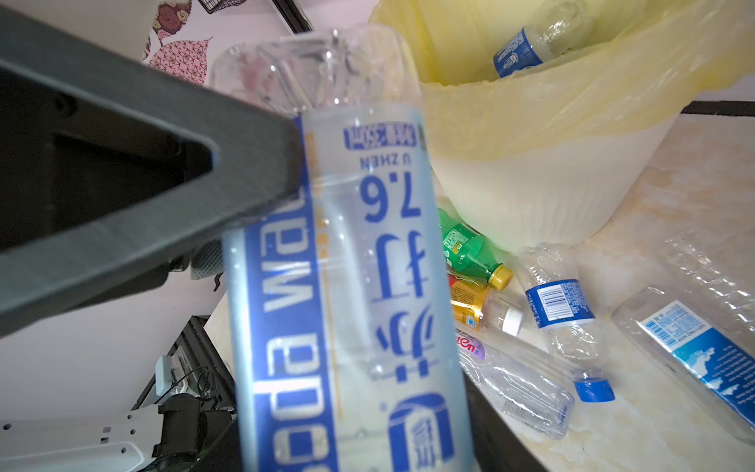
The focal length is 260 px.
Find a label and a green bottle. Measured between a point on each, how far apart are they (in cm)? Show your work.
Label: pixel (557, 299), depth ≈ 29.7 cm
Green bottle: pixel (468, 253), depth ≈ 36.9 cm
Difference in the image plane ≈ 8.3 cm
Depth difference = 36.9 − 29.7 = 7.2 cm
Distance = √(difference in the image plane² + depth difference²) = √(8.3² + 7.2²) = 11.0 cm
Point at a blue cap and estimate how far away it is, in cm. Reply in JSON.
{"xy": [593, 389], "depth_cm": 26.8}
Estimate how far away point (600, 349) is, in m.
0.27
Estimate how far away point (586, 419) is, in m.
0.29
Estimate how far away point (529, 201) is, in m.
0.26
